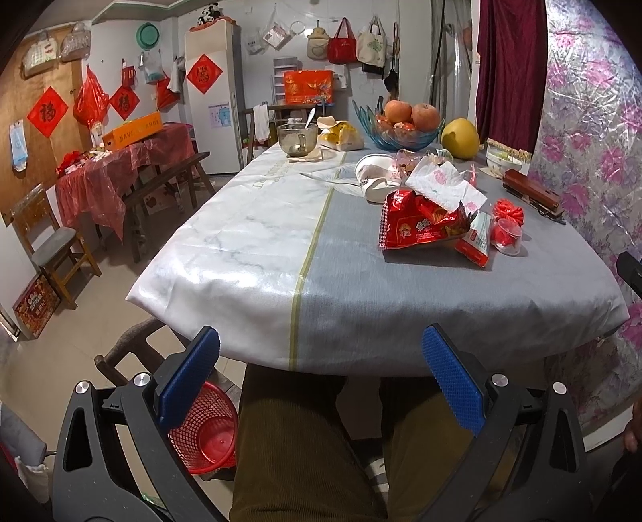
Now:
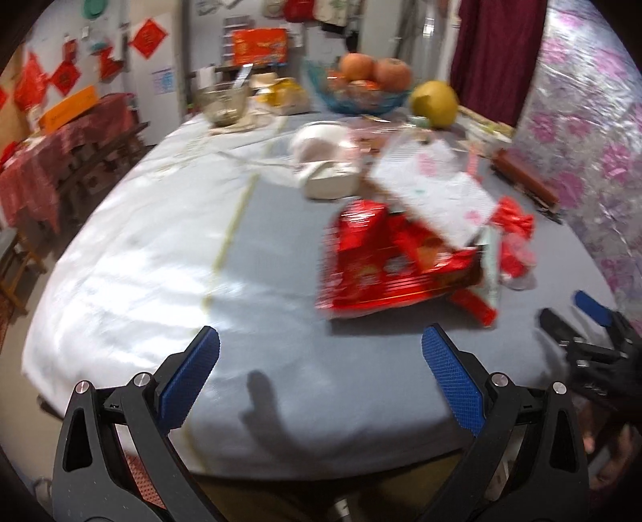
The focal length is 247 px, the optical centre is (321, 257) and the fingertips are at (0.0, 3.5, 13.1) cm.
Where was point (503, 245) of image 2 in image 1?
[496, 225]
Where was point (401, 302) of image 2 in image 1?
[425, 244]
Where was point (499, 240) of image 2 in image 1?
[492, 221]
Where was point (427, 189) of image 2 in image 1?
[440, 190]
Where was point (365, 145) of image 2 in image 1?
[403, 169]
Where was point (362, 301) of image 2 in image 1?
[402, 244]
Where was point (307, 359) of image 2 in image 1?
[373, 270]
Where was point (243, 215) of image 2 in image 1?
[328, 208]
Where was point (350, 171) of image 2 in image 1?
[395, 184]
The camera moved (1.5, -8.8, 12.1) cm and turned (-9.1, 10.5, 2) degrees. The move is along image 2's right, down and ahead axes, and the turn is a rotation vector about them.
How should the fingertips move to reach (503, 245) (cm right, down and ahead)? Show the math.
Same point in image 1: (496, 225)
Lens distortion: too large to triangulate
Estimated depth ≈ 18.7 cm
Right of the camera ≈ 17.2 cm
Down from the camera ≈ -1.2 cm
From the fingertips = (right, down, depth) − fingertips = (17.2, -1.2, 18.7) − (0.0, 3.5, 13.1) = (17.2, -4.7, 5.6) cm
Between the fingers? no
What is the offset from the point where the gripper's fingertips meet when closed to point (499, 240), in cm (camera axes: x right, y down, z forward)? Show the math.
Same point in image 1: (492, 221)
Lens distortion: too large to triangulate
Estimated depth ≈ 18.1 cm
Right of the camera ≈ 16.1 cm
Down from the camera ≈ -1.5 cm
From the fingertips = (right, down, depth) − fingertips = (16.1, -1.5, 18.1) − (0.0, 3.5, 13.1) = (16.1, -5.0, 5.0) cm
Between the fingers? no
